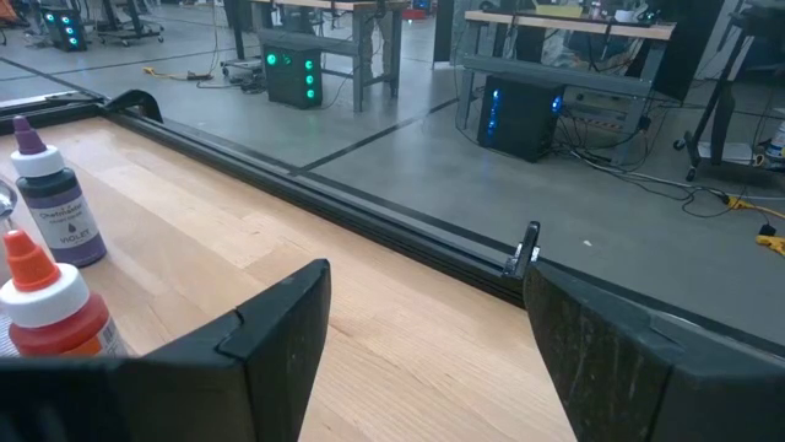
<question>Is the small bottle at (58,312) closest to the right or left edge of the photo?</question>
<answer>left</answer>
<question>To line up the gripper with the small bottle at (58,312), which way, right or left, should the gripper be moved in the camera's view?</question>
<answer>left</answer>
